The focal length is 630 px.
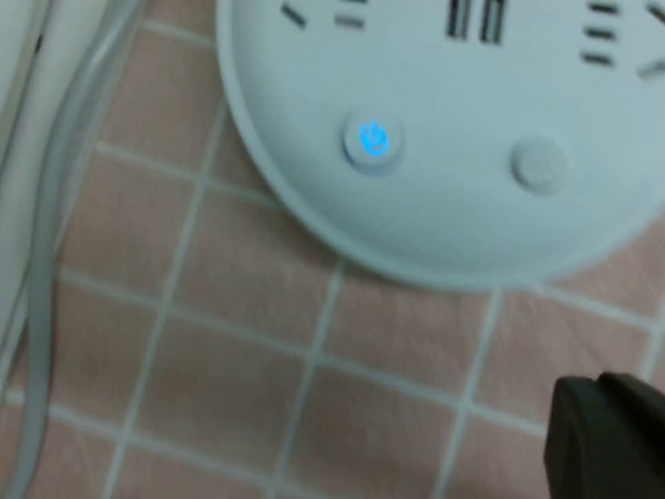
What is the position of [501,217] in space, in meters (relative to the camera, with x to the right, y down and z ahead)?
(0.043, -0.008, 0.157)

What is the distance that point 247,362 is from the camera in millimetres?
191

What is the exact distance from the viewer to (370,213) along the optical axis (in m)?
0.160

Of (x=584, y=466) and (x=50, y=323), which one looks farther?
(x=50, y=323)

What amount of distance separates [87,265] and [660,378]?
17.5 cm

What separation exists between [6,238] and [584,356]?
17.4 centimetres

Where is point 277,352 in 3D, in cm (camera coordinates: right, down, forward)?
(-1.7, 3.1, 19.1)

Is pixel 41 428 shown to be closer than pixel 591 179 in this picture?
No

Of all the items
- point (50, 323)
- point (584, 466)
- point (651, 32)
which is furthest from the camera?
point (50, 323)

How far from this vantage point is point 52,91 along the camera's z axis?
0.622ft

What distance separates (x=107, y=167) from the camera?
19.5 cm

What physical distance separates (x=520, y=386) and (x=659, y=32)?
0.103 m

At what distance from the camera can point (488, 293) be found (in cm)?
18.6

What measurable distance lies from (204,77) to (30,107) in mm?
50

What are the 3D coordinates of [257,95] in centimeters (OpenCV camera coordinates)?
(-1.9, -4.0, 16.4)

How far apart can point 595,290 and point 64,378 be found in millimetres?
162

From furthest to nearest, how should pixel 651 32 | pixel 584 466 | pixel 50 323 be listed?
pixel 50 323
pixel 651 32
pixel 584 466

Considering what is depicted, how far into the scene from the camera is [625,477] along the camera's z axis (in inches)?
3.24

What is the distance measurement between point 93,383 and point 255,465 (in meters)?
0.055

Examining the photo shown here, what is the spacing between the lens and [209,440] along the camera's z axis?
19.2 centimetres

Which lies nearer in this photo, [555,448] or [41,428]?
[555,448]

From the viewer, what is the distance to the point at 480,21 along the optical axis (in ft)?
0.517

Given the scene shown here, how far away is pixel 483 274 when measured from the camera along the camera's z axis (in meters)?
0.161
